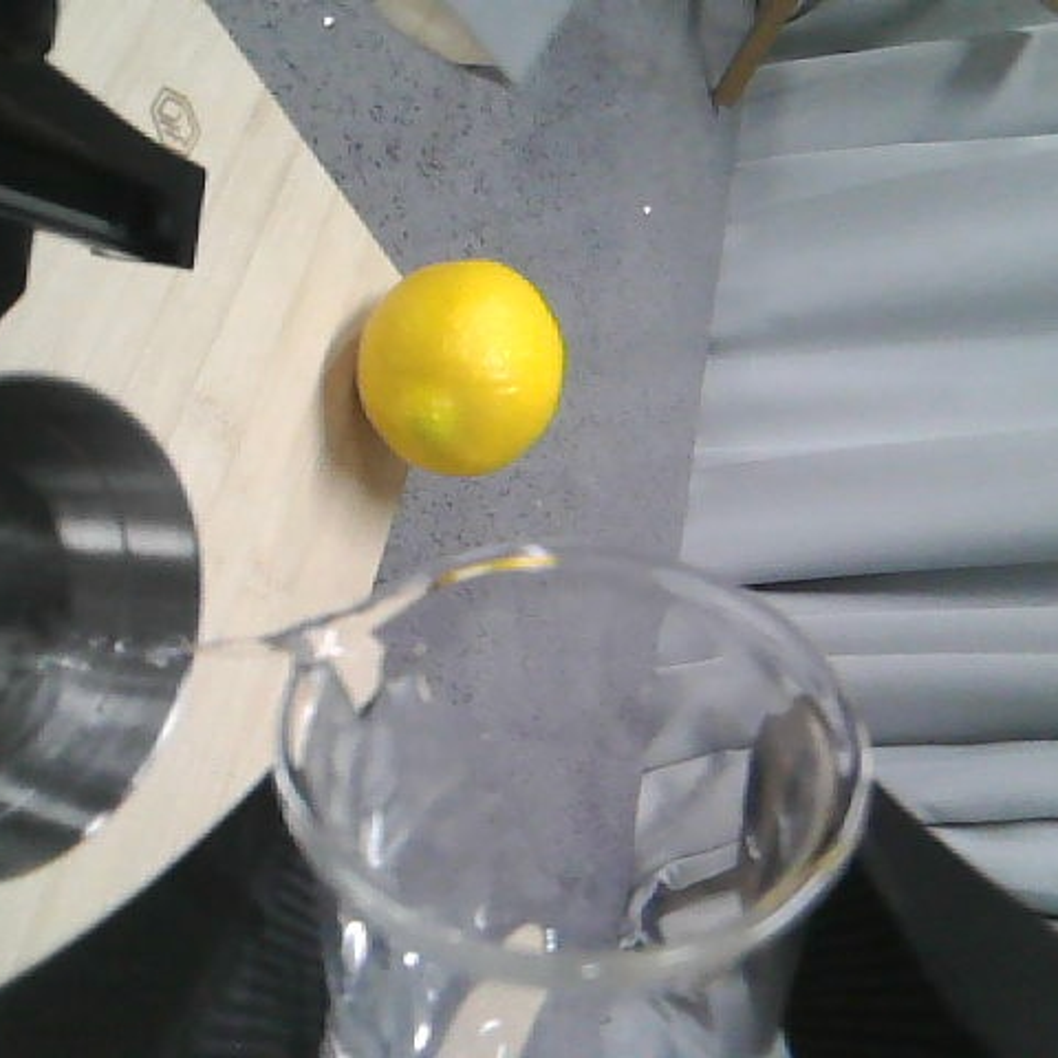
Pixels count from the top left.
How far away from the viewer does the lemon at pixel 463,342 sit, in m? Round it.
0.32
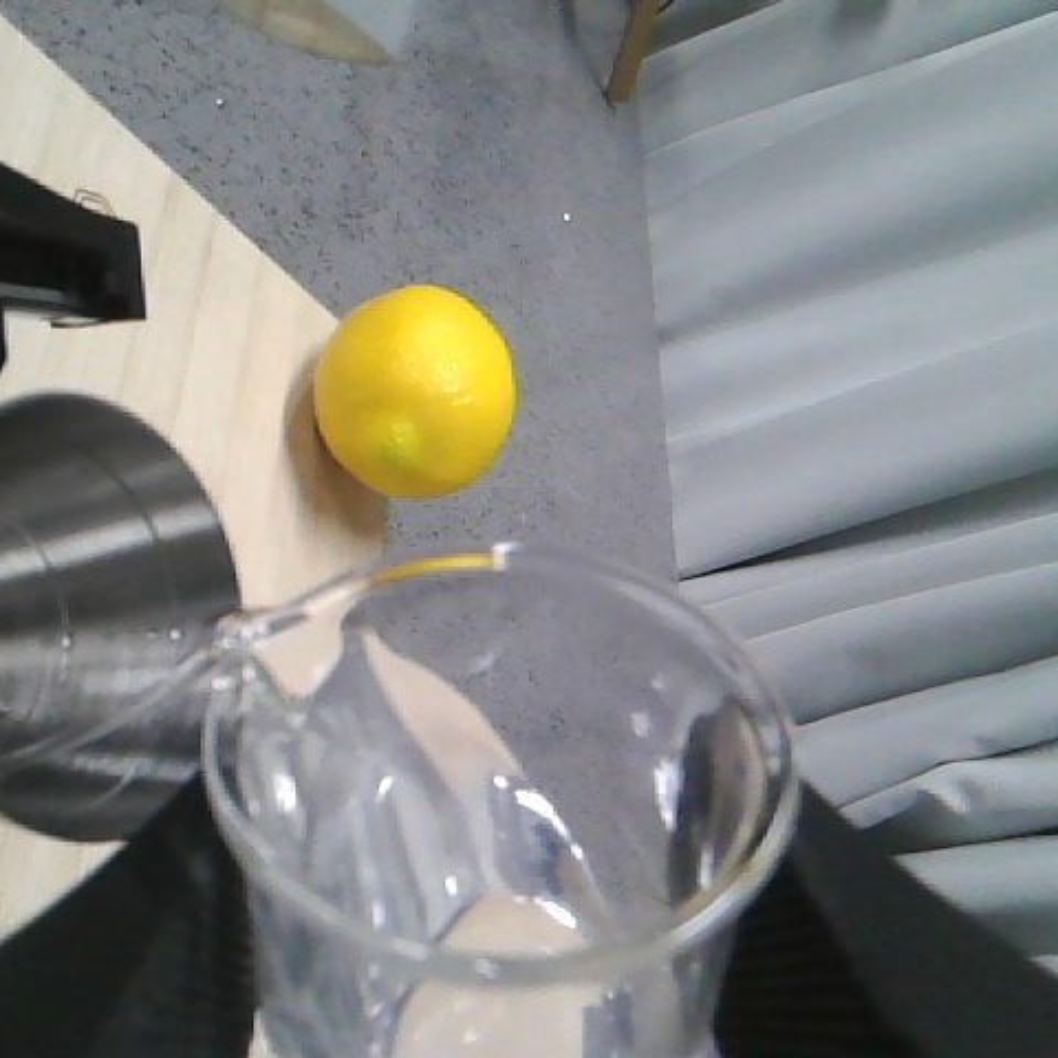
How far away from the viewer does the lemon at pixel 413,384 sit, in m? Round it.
0.32
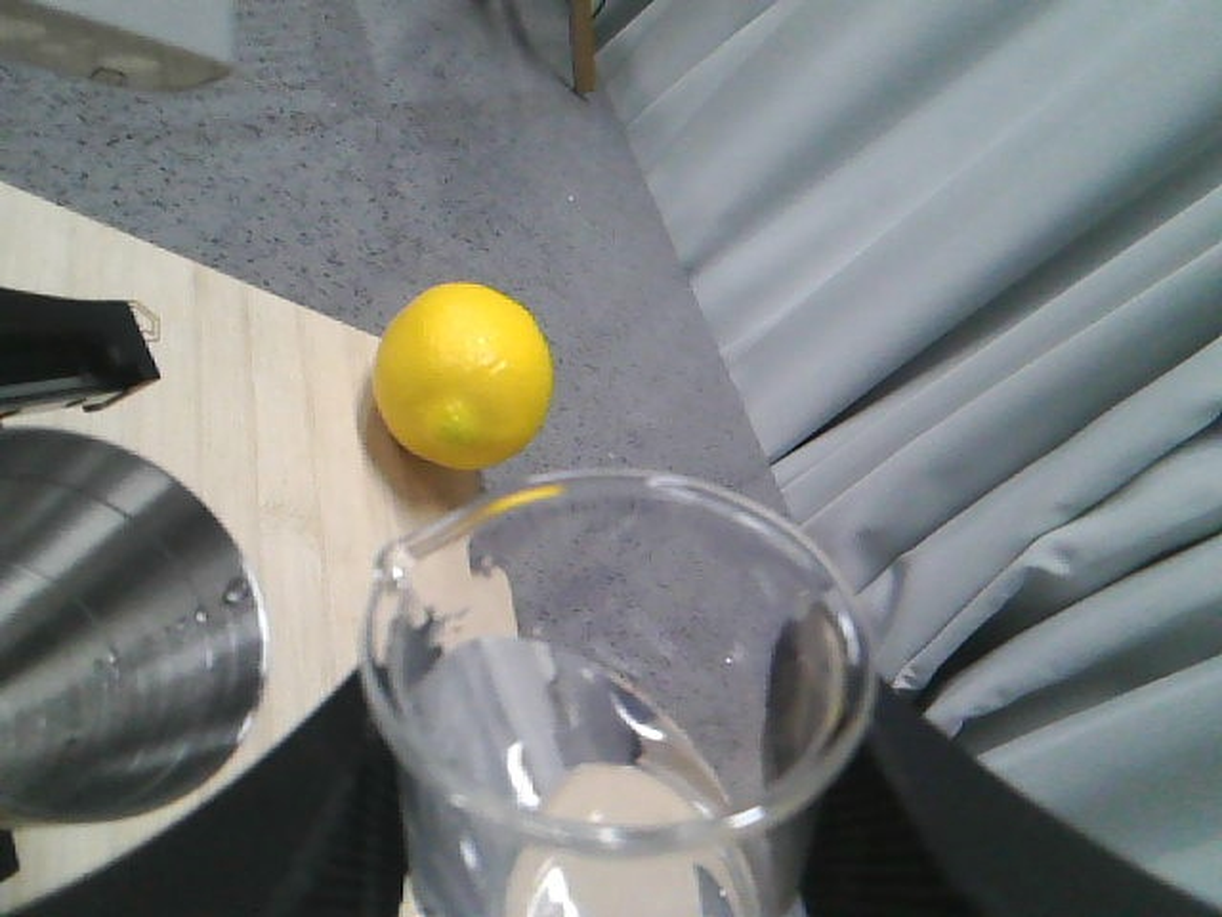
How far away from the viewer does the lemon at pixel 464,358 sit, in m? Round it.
0.32
